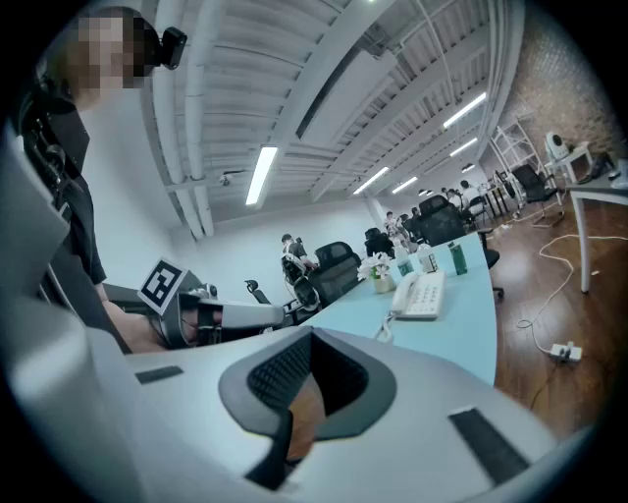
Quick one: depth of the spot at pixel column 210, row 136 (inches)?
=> approx. 54.2 inches
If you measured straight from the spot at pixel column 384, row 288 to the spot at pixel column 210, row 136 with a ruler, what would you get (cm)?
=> approx. 243.6 centimeters
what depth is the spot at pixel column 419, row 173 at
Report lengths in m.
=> approx. 4.008 meters
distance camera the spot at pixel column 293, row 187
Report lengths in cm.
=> approx. 338.0 centimeters
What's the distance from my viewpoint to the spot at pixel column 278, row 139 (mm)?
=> approx. 1693 millimeters
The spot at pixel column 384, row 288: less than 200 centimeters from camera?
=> yes
